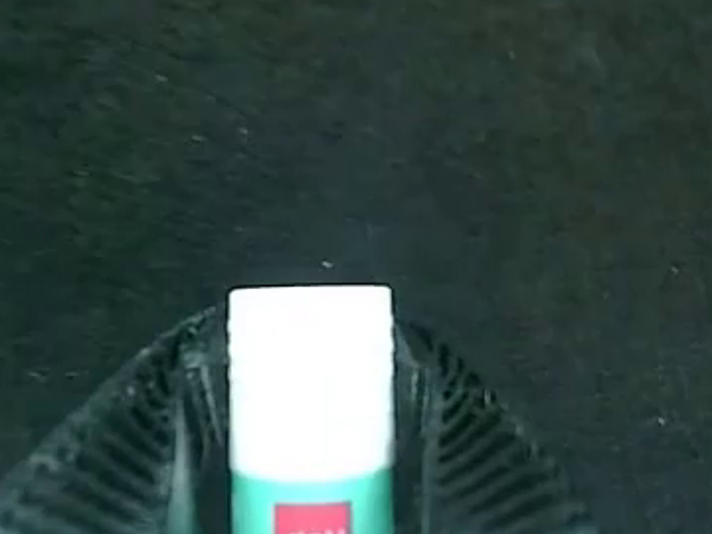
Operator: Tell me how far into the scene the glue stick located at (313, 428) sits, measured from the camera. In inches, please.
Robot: It's about 4.5 inches away.
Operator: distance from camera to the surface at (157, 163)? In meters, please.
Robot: That's 0.172 meters.
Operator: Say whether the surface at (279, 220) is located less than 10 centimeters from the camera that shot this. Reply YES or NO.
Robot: NO.
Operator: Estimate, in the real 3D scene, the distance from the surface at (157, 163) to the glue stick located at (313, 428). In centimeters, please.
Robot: approx 7.8 centimeters
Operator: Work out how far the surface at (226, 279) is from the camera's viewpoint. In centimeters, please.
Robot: 17.7 centimeters from the camera.
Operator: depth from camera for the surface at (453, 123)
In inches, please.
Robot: The surface at (453, 123) sits about 6.7 inches away.
